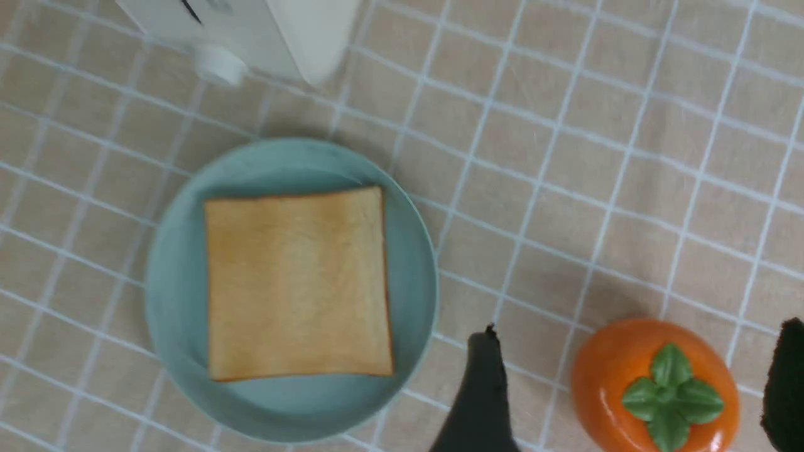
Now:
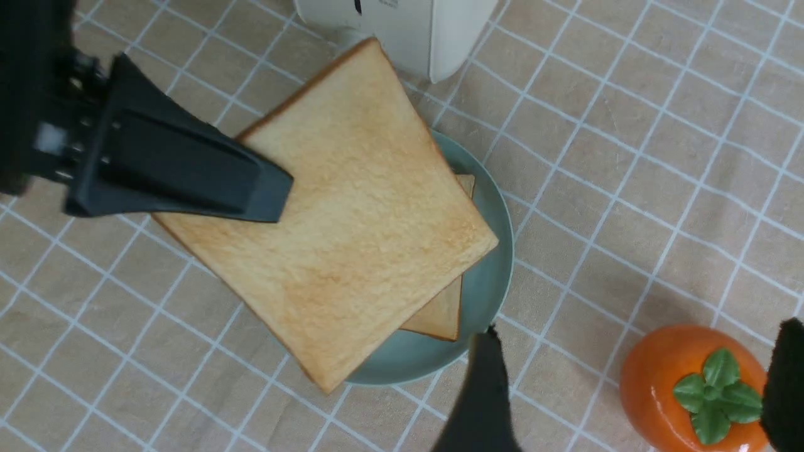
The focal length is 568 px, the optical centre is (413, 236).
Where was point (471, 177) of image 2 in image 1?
[377, 189]
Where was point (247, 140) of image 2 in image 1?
moved
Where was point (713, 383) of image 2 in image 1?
[665, 383]
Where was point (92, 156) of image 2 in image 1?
moved
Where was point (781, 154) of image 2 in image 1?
[713, 98]
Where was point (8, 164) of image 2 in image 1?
moved
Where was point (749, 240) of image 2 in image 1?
[691, 204]
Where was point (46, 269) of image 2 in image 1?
out of view
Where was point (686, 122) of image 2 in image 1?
[605, 82]
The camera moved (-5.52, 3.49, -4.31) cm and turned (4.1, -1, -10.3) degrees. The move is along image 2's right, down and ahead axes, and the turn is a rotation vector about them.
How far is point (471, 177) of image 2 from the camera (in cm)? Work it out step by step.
Match in image 1: (377, 189)
Lens distortion: small
With the camera's turn undone = (377, 189) rotated by (-4.1, 1, 10.3) degrees = (392, 225)
Parallax in x = 392 − 471 = -79 px
Pixels from centre = 392 − 413 = -21 px
Depth = (focal length × move right − pixels from centre × move ahead) / parallax = (568 × (-5.52) − (-21) × (-4.31)) / (-79) = (-3135.36 − 90.51) / (-79) = -3225.87 / (-79) = 40.8 cm
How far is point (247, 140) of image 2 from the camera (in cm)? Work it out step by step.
Match in image 1: it moved, so can't triangulate
Depth by eye ≈ 21.3 cm
